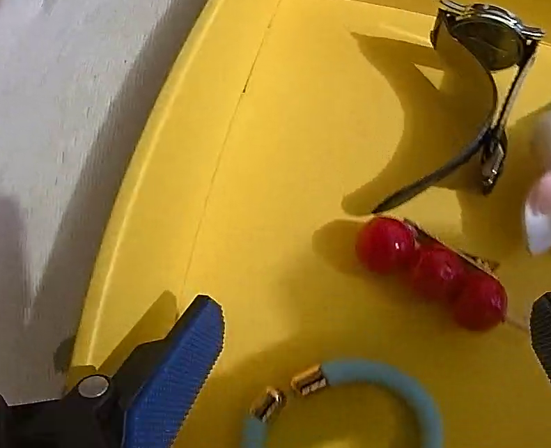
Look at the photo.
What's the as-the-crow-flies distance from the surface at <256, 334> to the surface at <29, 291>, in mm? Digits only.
92
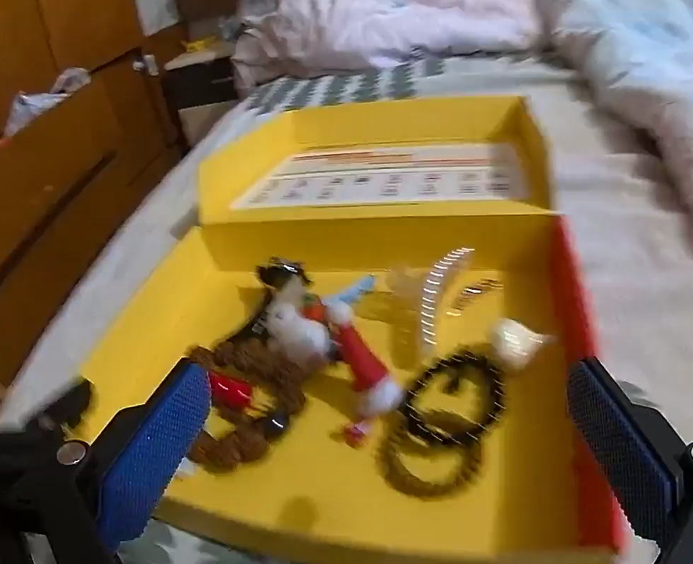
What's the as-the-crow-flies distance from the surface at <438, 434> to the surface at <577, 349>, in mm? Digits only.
97
